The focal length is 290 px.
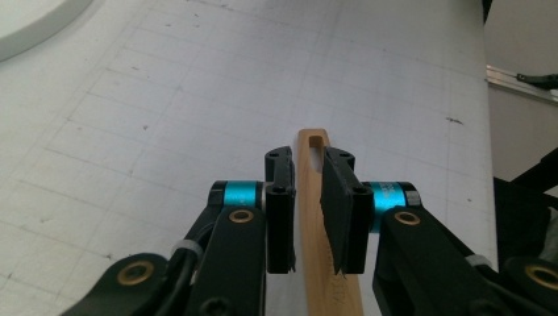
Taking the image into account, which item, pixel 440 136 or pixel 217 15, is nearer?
pixel 440 136

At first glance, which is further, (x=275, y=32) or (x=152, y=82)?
(x=275, y=32)

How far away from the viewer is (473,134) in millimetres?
176

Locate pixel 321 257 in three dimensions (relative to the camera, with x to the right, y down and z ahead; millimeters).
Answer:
(18, 41, 119)

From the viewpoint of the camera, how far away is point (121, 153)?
6.03 inches

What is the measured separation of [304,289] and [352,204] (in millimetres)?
74

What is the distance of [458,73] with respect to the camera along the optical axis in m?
0.197

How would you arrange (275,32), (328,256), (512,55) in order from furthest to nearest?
(512,55) > (275,32) > (328,256)

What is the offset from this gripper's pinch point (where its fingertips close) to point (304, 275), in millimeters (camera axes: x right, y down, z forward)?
(2, 47, 17)

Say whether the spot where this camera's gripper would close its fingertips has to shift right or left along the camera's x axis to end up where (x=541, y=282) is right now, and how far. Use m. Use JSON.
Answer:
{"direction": "right", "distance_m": 0.040}

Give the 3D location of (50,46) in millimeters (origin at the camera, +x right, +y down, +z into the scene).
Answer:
(-145, -71, 180)

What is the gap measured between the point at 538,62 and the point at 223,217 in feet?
4.531

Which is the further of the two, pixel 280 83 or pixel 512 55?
pixel 512 55

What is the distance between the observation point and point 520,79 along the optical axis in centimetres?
98.9

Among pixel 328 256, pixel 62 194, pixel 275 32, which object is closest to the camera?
pixel 328 256

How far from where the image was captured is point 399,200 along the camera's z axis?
7.8cm

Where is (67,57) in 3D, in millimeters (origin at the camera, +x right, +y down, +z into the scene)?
(-132, -63, 177)

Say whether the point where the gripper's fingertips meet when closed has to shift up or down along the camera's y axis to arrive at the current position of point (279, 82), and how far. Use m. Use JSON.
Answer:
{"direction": "up", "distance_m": 0.055}

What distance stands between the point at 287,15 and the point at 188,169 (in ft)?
0.445

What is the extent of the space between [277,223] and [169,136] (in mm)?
106

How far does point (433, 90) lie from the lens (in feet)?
0.619

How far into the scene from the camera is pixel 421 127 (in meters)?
0.175

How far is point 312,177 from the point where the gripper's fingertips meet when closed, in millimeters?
36

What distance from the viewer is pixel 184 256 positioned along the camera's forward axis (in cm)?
6.2

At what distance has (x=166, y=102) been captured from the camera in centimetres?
16.9

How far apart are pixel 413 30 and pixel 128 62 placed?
20.1cm

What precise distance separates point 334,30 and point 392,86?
0.059 m
